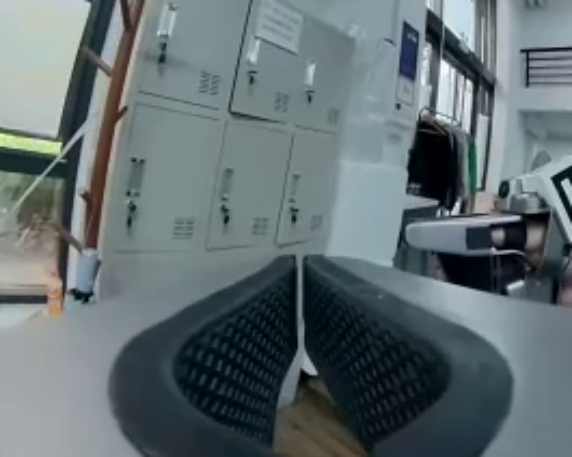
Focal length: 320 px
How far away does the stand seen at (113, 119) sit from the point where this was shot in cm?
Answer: 64.3 cm
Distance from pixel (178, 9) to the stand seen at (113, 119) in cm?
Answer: 41.8 cm
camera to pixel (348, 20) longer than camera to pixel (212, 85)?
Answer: yes
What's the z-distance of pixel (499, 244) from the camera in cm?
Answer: 26.7 cm
